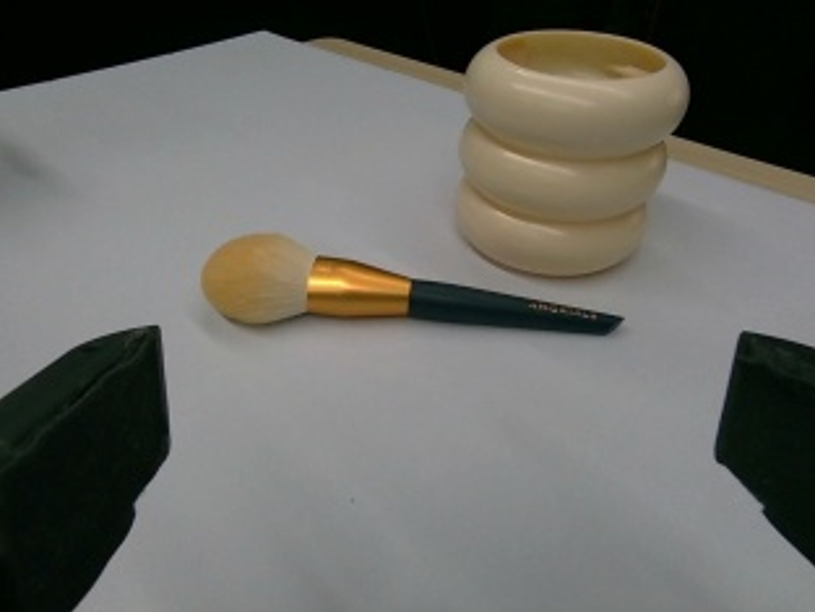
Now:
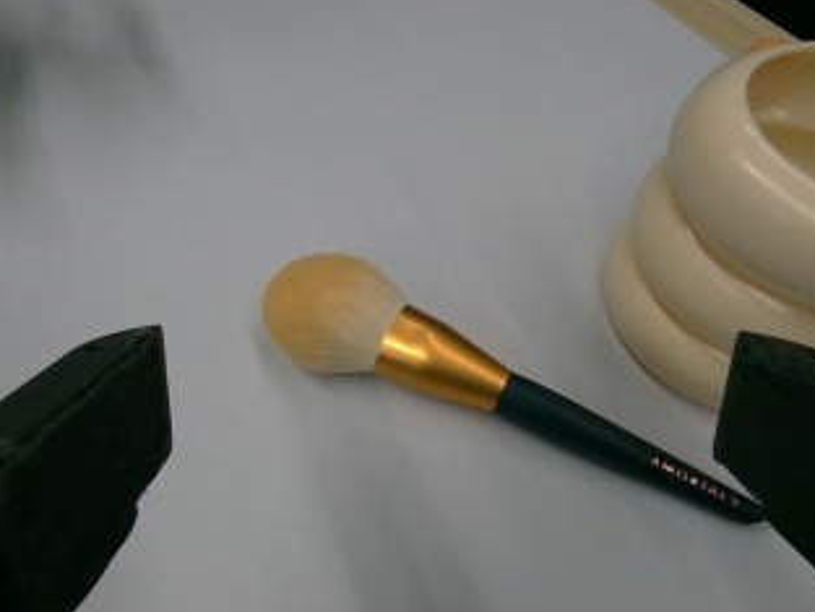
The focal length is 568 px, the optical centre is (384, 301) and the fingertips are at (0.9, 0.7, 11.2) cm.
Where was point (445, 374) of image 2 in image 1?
[363, 293]
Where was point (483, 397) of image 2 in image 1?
[396, 301]
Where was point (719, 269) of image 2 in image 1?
[530, 160]
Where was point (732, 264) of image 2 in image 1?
[535, 150]
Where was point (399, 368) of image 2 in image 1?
[327, 298]
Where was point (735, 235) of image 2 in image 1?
[528, 128]
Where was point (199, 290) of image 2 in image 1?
[133, 300]
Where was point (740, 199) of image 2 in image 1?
[522, 104]
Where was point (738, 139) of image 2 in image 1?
[509, 76]
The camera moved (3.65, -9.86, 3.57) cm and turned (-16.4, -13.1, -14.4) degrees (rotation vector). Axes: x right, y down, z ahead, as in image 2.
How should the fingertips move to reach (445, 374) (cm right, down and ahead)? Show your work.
Same point in image 1: (363, 293)
Lens distortion: small
Without the rotation = (363, 293) rotated by (16.4, 13.1, 14.4) degrees = (520, 136)
Parallax in y = 136 - 374 = -238 px
Pixels from centre = 136 - 301 = -165 px
Depth = (focal length * move down - pixels from centre * move ahead) / parallax = (568 * (-9.86) - (-165) * 3.57) / (-238) = (-5600.48 - (-589.05)) / (-238) = -5011.43 / (-238) = 21.1 cm
Right of the camera = (x - centre x) * depth / focal length = (445 - 384) * 21.1 / 568 = 2.3 cm
Down from the camera = (y - centre y) * depth / focal length = (374 - 301) * 21.1 / 568 = 2.7 cm
Offset = (right, down, depth) - fingertips = (2.3, 2.7, 21.1) - (0.9, 0.7, 11.2) = (1.4, 2.0, 9.9) cm
Between the fingers? no
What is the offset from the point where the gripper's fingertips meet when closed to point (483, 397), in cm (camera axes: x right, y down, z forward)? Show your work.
Same point in image 1: (396, 301)
Lens distortion: small
Without the rotation = (396, 301) rotated by (16.4, 13.1, 14.4) degrees = (553, 153)
Parallax in y = 153 - 397 = -244 px
Pixels from centre = 153 - 301 = -148 px
Depth = (focal length * move down - pixels from centre * move ahead) / parallax = (568 * (-9.86) - (-148) * 3.57) / (-244) = (-5600.48 - (-528.36)) / (-244) = -5072.12 / (-244) = 20.8 cm
Right of the camera = (x - centre x) * depth / focal length = (483 - 384) * 20.8 / 568 = 3.6 cm
Down from the camera = (y - centre y) * depth / focal length = (397 - 301) * 20.8 / 568 = 3.5 cm
Offset = (right, down, depth) - fingertips = (3.6, 3.5, 20.8) - (0.9, 0.7, 11.2) = (2.7, 2.8, 9.6) cm
Between the fingers? no
